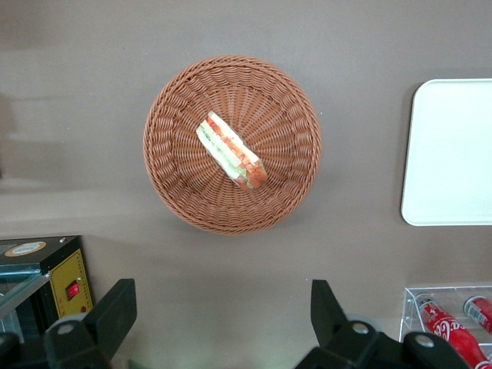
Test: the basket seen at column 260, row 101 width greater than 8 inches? yes
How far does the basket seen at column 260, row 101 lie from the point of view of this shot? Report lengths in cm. 51.8 centimetres
